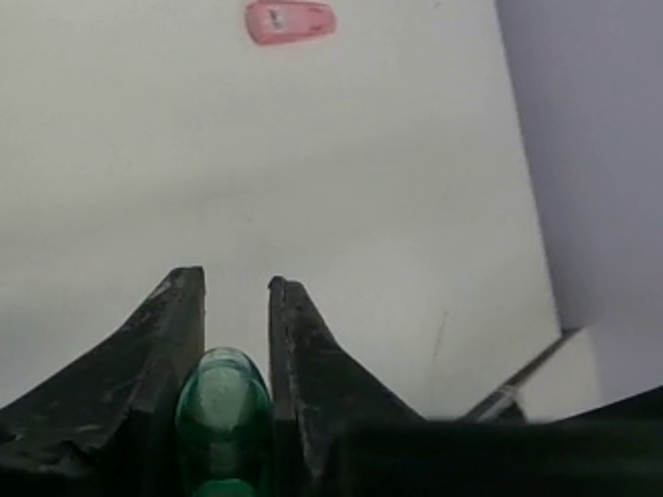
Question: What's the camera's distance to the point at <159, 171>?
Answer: 41.3 centimeters

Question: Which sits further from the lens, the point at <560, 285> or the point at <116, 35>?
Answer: the point at <560, 285>

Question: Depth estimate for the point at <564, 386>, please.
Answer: 79.1 centimeters

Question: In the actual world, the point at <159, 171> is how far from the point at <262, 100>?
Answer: 10.1 centimeters

